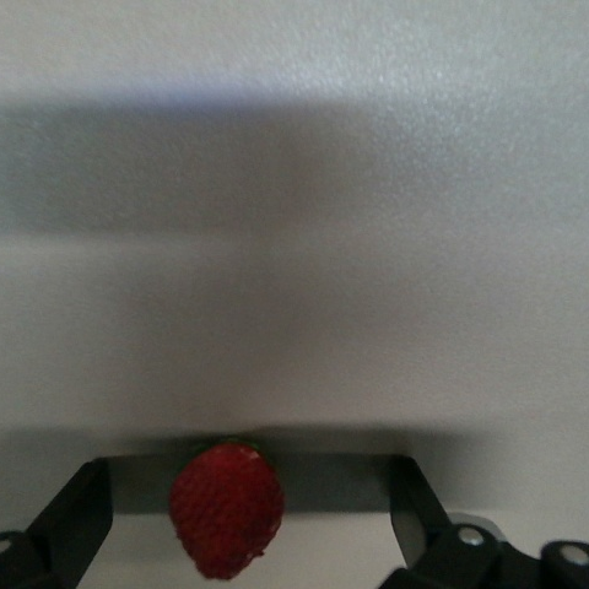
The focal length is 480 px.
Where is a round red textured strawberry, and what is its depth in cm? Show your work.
Position in the image: (226, 493)
Opposite edges: (195, 458), (259, 554)
Apparent size = √((259 − 195)² + (554 − 458)²) = 115 px
Physical size ≈ 3.0 cm
Depth = focal length × physical size ÷ apparent size = 480 × 3.0 ÷ 115 = 12.5 cm
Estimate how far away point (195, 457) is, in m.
0.133
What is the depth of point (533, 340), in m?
0.126
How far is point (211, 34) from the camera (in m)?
0.104
